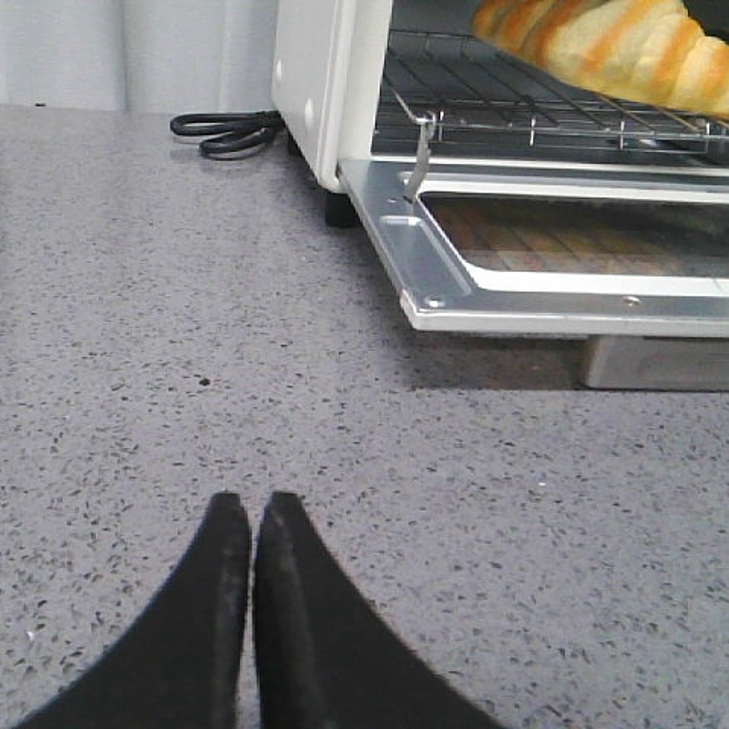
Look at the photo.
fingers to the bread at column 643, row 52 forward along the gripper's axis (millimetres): 296
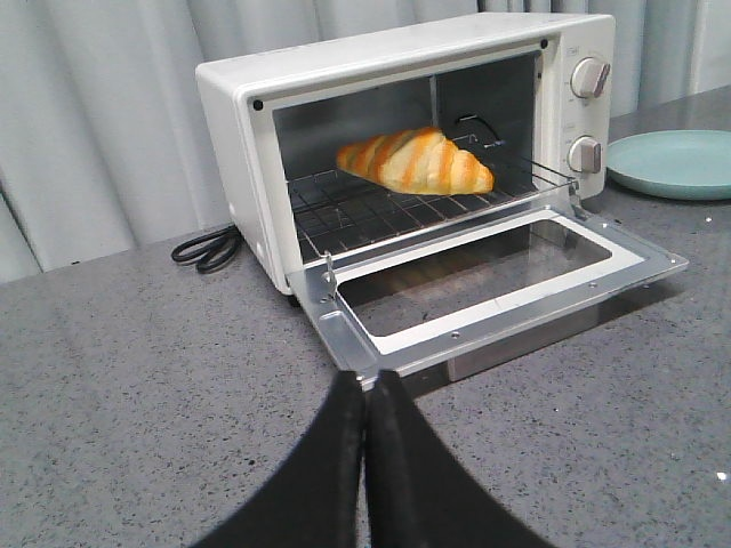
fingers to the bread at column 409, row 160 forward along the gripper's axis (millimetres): 401
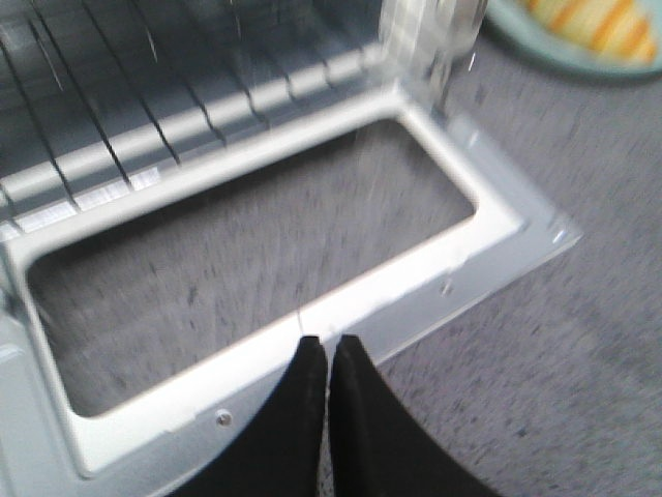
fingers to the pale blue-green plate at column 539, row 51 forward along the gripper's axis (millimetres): 338
